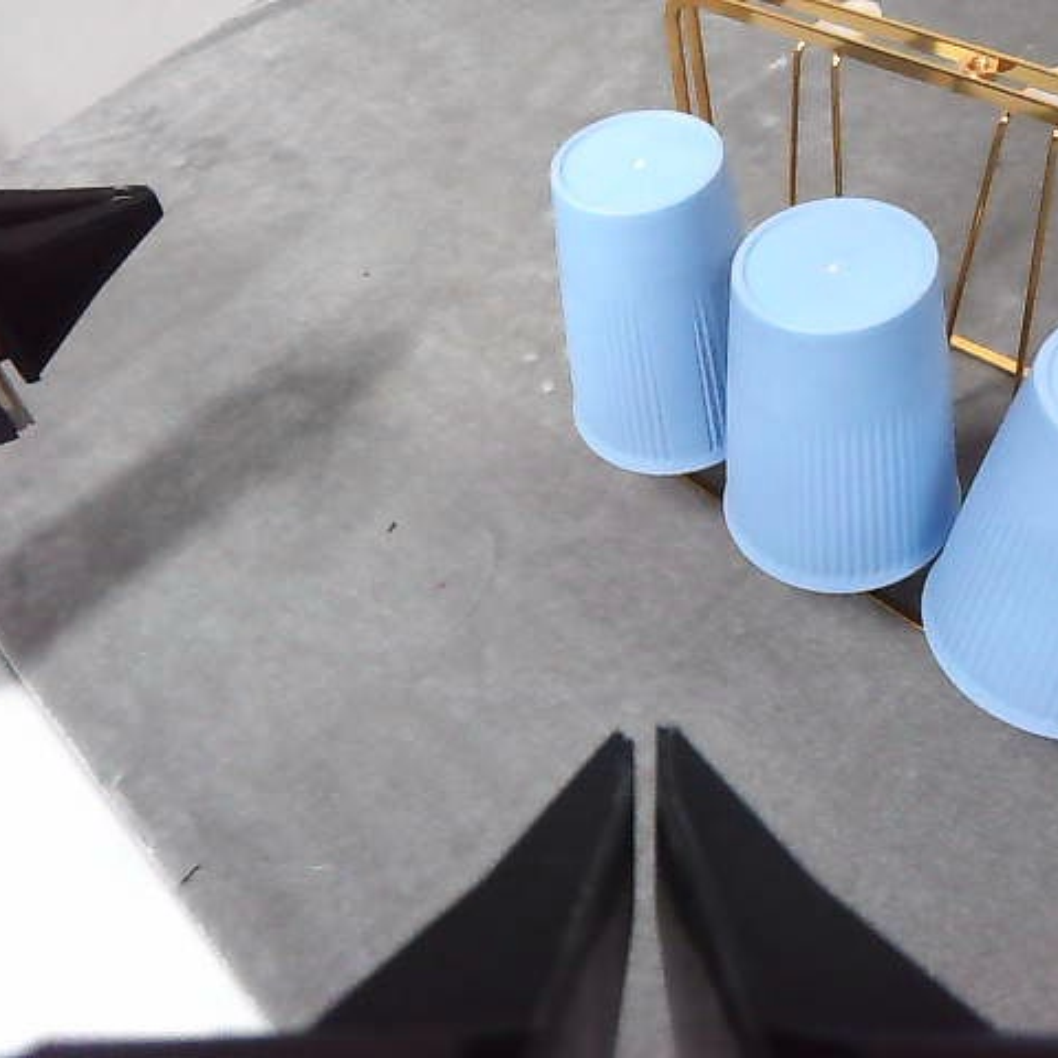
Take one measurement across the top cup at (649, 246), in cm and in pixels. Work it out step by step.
Real span ≈ 12.4 cm
Edge pixels: (637, 113), (670, 473)
Span in the image = sqrt((670 - 637)^2 + (473 - 113)^2) = 362 px
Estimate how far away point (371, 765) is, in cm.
37.7
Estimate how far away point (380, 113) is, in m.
0.64
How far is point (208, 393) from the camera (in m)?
0.52
